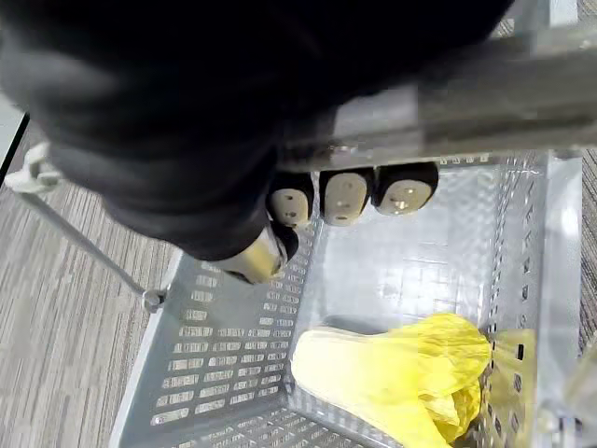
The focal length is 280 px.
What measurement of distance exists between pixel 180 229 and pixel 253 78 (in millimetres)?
37

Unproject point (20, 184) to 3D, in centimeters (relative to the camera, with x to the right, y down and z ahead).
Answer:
(-12.5, -2.3, 12.9)

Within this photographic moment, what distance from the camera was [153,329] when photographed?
0.20 metres

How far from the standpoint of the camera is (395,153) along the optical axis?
0.06 m

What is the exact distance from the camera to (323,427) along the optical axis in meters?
0.31

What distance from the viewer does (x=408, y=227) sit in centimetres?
34.1

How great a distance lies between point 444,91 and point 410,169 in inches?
1.36

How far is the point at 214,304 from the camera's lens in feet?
0.82

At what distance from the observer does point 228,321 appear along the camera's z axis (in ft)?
0.88

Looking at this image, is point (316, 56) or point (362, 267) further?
point (362, 267)

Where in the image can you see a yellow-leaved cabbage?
(402, 373)

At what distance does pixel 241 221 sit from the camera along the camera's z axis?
70mm

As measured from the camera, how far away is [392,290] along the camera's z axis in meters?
0.33

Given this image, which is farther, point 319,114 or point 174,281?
point 174,281

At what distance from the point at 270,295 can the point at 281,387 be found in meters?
0.11

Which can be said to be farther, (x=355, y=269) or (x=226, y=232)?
(x=355, y=269)

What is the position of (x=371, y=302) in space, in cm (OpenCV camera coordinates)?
(9.6, 8.2, 33.7)

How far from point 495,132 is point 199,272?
218 mm
